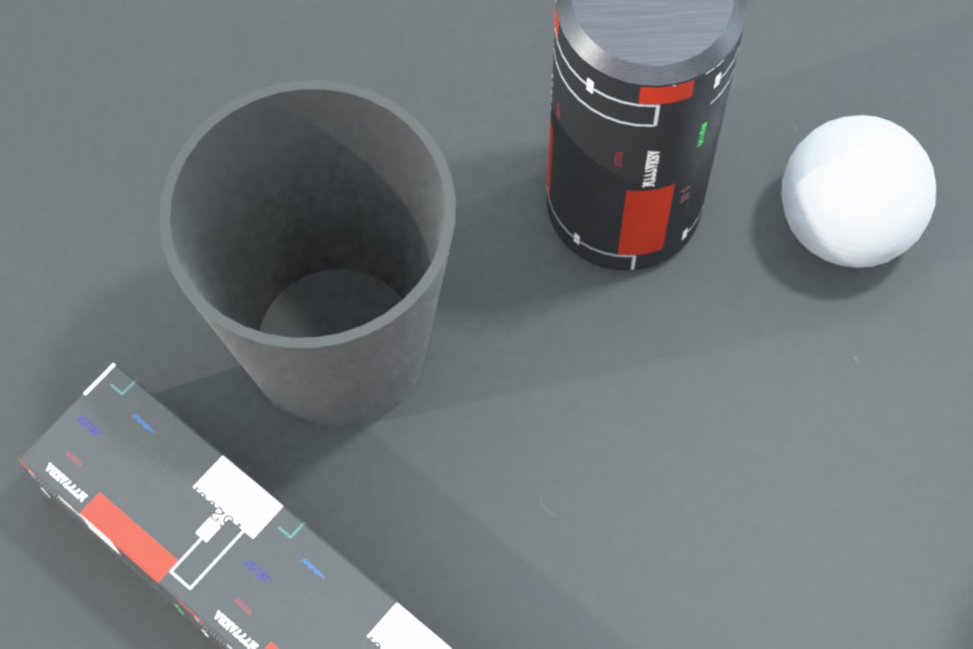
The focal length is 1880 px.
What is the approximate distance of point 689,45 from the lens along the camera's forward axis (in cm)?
51.4

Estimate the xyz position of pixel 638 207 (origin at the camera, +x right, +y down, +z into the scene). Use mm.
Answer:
(47, -36, 585)

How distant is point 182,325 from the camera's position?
0.629 meters

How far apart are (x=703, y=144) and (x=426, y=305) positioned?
9.9 cm

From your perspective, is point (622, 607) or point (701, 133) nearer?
point (701, 133)

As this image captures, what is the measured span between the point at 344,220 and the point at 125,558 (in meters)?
0.127

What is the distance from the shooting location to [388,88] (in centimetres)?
66.2

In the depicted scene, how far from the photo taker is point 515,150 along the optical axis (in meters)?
0.652

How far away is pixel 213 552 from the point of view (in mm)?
563

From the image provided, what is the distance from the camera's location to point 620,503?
60.4cm

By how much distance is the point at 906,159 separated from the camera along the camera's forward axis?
0.598 metres

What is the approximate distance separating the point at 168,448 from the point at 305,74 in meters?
0.158

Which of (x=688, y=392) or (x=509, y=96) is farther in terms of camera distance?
(x=509, y=96)

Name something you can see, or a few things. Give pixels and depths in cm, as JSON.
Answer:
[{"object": "ball", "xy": [858, 191], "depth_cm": 59.3}]

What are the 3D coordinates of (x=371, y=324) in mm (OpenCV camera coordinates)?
(-32, 0, 515)

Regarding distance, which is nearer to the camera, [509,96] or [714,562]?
[714,562]

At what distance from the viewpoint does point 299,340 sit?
0.514m
